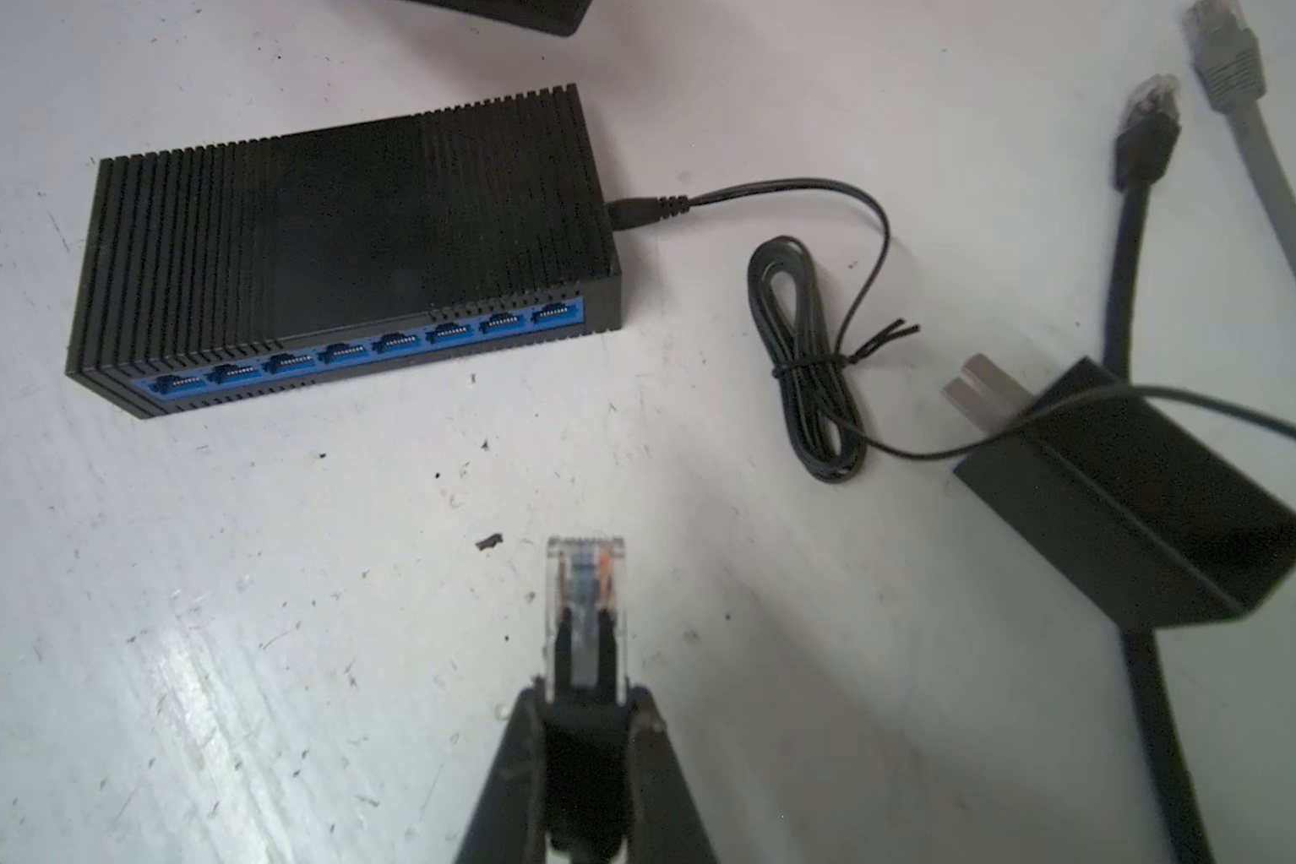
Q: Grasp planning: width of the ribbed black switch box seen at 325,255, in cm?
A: My estimate is 6.8 centimeters.
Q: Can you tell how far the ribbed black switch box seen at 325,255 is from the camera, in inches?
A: 6.0 inches.
